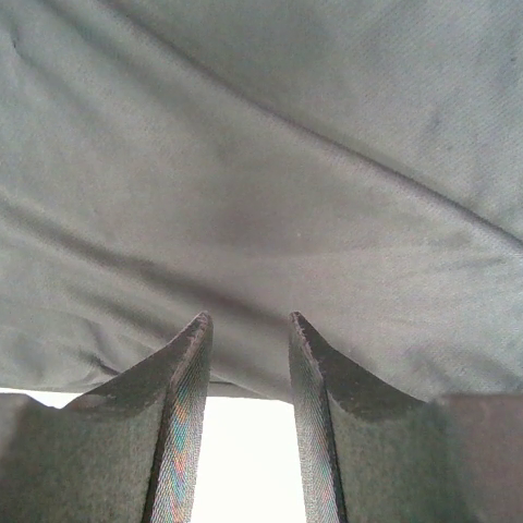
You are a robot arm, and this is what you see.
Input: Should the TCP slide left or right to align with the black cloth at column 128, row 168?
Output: Left, as far as I can tell.
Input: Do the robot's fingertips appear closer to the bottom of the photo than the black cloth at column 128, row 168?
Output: Yes.
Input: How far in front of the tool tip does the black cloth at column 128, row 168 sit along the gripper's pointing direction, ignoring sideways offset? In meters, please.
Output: Around 0.064 meters to go.
